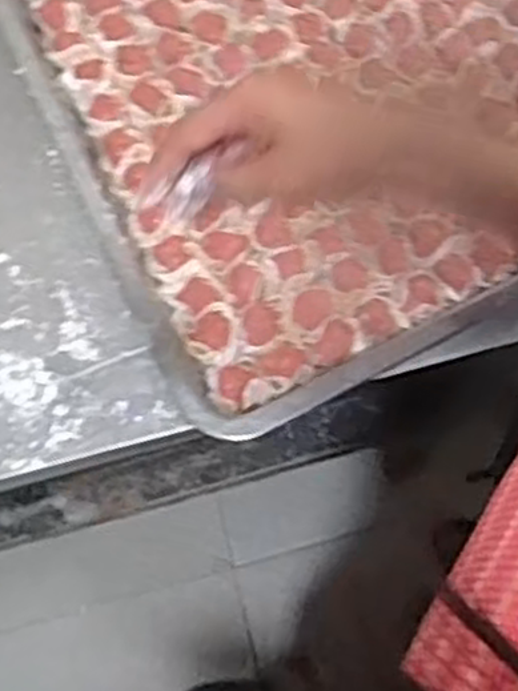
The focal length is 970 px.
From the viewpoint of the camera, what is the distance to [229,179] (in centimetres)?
46.4

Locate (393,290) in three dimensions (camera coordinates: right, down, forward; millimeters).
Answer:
(84, -34, 598)

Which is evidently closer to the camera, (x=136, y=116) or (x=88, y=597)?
(x=136, y=116)

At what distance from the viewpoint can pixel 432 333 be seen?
1.920 ft

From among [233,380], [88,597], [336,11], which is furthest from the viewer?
[88,597]

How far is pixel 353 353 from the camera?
0.60 metres

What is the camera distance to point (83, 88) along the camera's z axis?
0.65 m

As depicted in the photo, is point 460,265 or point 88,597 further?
point 88,597

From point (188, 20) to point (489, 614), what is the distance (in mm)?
497

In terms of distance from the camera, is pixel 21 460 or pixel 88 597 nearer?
pixel 21 460

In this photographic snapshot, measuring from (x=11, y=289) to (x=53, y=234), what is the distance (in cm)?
4.5

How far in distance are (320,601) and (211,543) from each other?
16.7 centimetres

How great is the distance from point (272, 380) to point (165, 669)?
2.833ft

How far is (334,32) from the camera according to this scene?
0.65m

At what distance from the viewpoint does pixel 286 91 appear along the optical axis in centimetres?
43.6

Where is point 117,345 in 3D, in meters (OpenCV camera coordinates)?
(-0.090, -0.001, 0.635)

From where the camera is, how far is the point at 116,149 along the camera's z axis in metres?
0.63

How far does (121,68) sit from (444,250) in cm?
24.9

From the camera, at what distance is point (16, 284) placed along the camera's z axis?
0.65 meters

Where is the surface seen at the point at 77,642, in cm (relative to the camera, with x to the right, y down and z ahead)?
(-23.9, 39.1, 136.3)

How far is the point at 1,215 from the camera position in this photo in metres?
0.66

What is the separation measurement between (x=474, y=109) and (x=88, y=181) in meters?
0.26

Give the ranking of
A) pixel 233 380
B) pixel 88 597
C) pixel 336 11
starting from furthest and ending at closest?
pixel 88 597
pixel 336 11
pixel 233 380
